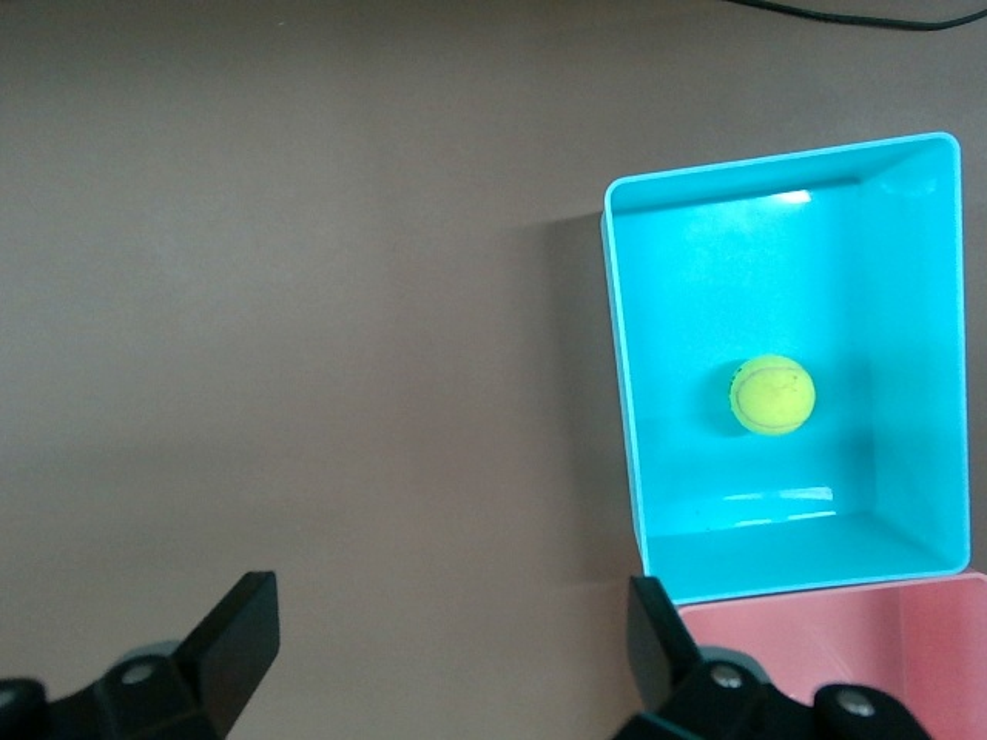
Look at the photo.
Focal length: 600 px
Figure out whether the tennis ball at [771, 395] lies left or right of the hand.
My answer: right.

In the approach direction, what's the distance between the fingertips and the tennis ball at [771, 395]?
303 mm.

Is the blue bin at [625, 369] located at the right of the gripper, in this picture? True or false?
true

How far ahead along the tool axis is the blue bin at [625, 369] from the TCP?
276 mm ahead.

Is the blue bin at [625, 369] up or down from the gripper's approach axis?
The gripper should go up.

